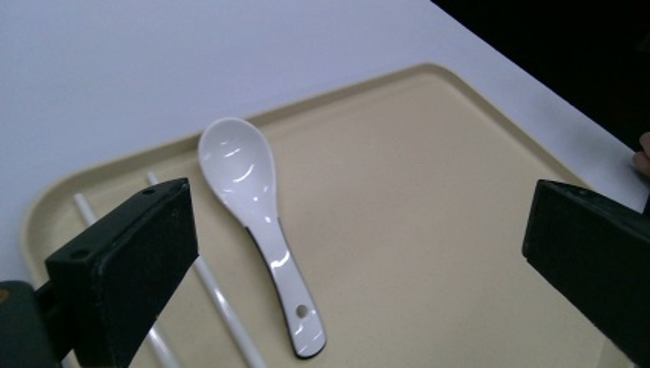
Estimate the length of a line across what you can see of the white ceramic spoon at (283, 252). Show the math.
True size: about 13.1 cm
Opposite edges: (216, 121), (326, 335)
Size in the image = sqrt((326 - 216)^2 + (335 - 121)^2) = 241 px
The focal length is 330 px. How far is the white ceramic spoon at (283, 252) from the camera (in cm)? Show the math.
Depth = focal length * true size / size in the image = 330 * 13.1 / 241 = 17.9 cm
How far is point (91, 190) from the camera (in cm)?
16.5
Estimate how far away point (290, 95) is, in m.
0.269
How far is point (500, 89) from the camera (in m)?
0.409
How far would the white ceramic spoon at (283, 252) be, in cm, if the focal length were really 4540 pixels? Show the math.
Depth = focal length * true size / size in the image = 4540 * 13.1 / 241 = 246.8 cm
